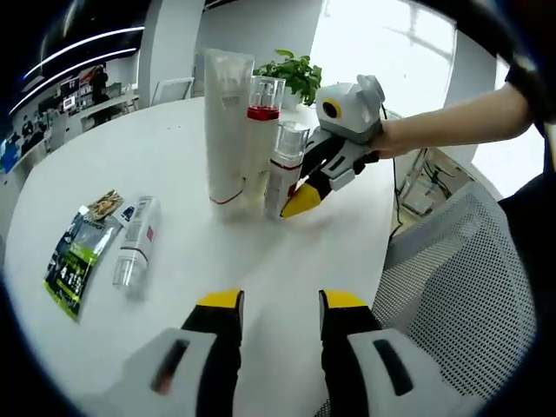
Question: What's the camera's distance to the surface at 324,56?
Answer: 173.8 centimeters

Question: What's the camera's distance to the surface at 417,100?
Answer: 144.9 centimeters

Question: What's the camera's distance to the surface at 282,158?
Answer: 17.6 centimeters

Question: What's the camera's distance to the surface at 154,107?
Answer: 69.0 centimeters

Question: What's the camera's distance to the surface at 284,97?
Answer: 82.4 centimeters

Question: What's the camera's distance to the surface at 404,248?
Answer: 22.6 centimeters

